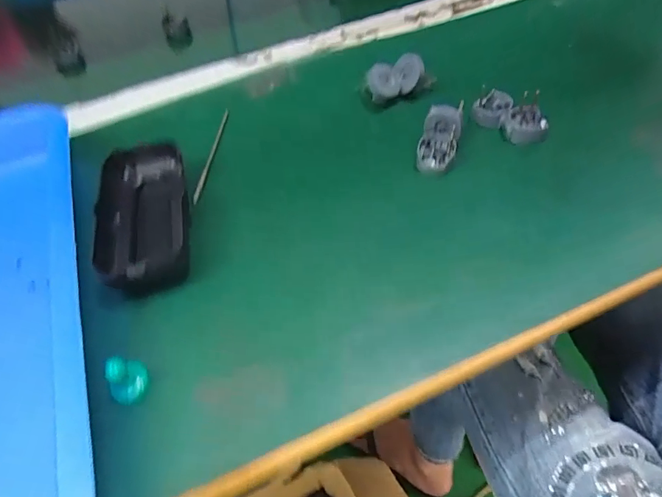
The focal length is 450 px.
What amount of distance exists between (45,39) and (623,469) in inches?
42.17

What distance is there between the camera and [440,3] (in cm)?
44.8

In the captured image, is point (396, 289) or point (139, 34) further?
point (139, 34)

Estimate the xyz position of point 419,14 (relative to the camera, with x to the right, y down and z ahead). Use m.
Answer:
(0.086, -0.228, 0.440)

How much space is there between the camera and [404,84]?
345 millimetres

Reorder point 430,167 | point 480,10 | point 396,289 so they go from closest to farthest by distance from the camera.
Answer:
point 430,167 → point 480,10 → point 396,289

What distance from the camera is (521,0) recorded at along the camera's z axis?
446 mm

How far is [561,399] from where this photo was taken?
1.249ft

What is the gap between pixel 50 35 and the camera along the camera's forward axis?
2.760ft

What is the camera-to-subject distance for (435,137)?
312 millimetres

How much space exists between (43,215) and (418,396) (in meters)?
0.25

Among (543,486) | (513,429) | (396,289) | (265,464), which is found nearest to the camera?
(265,464)

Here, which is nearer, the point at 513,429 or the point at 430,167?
the point at 430,167

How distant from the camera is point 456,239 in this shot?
51.0 cm

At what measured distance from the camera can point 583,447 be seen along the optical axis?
34.9 centimetres

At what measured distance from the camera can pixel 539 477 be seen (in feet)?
1.12

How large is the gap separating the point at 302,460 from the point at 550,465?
9.36 inches

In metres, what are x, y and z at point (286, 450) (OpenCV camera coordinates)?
(-0.020, 0.093, 0.207)

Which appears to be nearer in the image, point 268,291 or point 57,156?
point 57,156

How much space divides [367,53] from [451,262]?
0.25 m

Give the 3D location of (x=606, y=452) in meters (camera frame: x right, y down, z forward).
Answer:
(0.211, 0.156, 0.345)

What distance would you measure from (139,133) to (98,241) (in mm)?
136

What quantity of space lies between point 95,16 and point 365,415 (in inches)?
38.23
